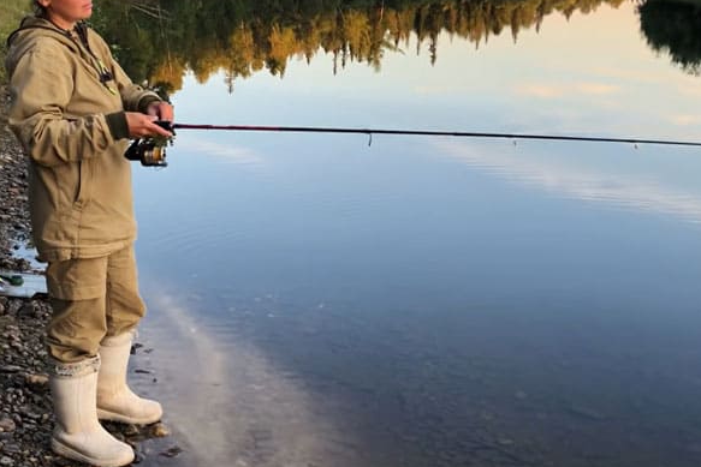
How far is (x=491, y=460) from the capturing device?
14.3ft

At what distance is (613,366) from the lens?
5.39 metres

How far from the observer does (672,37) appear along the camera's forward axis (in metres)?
30.1

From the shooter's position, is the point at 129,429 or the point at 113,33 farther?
the point at 113,33

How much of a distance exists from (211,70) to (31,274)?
14338 mm

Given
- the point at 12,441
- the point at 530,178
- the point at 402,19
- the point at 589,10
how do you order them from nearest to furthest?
the point at 12,441
the point at 530,178
the point at 402,19
the point at 589,10

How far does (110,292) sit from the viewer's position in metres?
4.00

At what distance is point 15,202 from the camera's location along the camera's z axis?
324 inches

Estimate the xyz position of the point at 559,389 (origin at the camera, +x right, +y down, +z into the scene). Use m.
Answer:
(1.24, 0.92, 5.10)

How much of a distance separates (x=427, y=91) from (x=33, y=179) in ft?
45.3

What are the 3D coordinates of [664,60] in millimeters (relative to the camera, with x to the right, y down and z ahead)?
(8381, -4622, 22628)

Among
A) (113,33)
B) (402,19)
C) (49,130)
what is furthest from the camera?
(402,19)

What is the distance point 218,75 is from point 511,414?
1578cm

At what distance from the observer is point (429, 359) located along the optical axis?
17.9 feet

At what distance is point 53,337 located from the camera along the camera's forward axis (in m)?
3.84

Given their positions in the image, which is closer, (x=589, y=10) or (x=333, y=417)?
(x=333, y=417)

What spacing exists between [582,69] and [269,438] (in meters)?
18.4

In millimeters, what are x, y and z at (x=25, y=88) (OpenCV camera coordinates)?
(-1276, -574, 3404)

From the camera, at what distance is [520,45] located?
27228mm

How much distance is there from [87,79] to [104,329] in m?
1.12

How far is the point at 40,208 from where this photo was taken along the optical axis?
3606 mm

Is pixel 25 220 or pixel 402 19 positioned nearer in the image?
pixel 25 220

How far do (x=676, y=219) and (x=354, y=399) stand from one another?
16.1 ft
